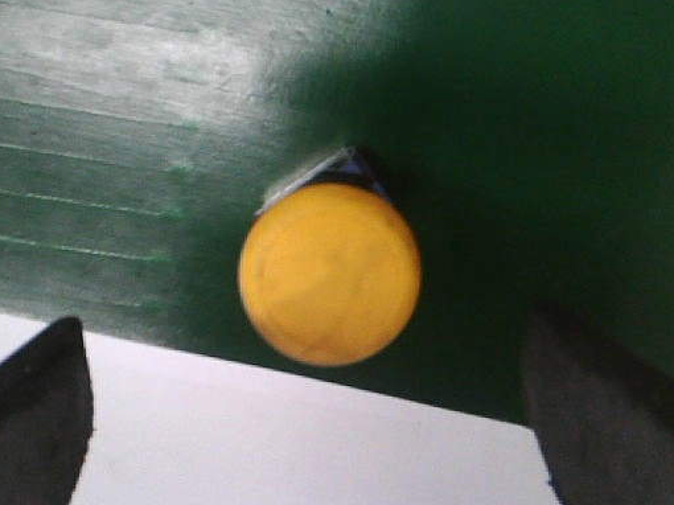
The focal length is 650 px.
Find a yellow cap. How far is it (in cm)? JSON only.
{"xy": [331, 272], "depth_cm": 13.1}
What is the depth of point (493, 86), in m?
0.202
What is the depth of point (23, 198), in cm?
21.1
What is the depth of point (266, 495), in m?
0.297
